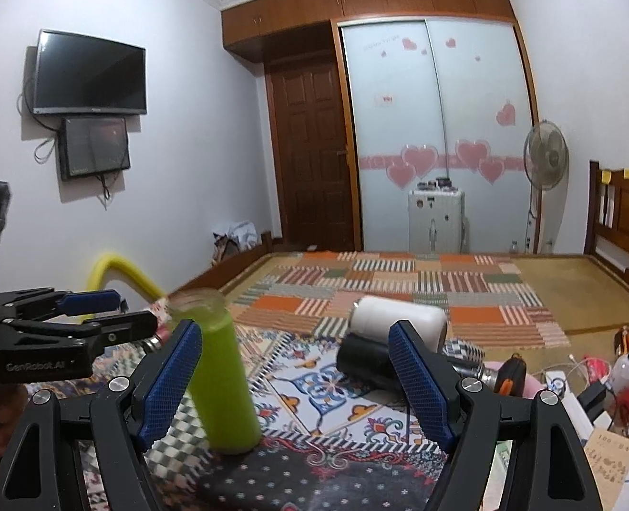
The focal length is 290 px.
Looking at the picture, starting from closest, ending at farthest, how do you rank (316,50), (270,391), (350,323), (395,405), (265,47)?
(395,405) → (270,391) → (350,323) → (265,47) → (316,50)

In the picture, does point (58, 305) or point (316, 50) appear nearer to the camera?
point (58, 305)

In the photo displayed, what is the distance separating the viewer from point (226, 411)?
0.799ft

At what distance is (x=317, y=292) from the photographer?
44.12 inches

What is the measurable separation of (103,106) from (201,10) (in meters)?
1.473

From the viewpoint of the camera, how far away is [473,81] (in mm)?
1690

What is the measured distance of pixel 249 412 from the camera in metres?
0.264

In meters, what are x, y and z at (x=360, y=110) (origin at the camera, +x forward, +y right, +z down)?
(2.050, 0.365, -1.099)

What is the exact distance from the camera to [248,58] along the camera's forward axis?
8.072 feet

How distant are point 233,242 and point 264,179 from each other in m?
1.132

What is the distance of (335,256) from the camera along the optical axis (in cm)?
152.1

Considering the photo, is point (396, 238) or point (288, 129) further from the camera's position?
point (288, 129)

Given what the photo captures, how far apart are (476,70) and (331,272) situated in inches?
74.57

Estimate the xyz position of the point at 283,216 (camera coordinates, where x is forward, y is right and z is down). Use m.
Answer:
(3.146, -0.337, -0.420)

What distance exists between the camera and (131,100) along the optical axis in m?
1.186

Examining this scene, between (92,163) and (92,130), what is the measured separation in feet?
0.532

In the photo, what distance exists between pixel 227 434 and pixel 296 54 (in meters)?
3.185

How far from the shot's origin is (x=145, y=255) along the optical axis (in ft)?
4.870

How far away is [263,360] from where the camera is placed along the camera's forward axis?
0.442 meters

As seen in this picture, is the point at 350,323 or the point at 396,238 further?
the point at 396,238

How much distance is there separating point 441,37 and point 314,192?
1.938m

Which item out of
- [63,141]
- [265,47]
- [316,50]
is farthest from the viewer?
[316,50]

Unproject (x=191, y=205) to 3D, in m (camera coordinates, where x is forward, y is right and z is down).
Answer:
(1.890, -0.844, -0.345)
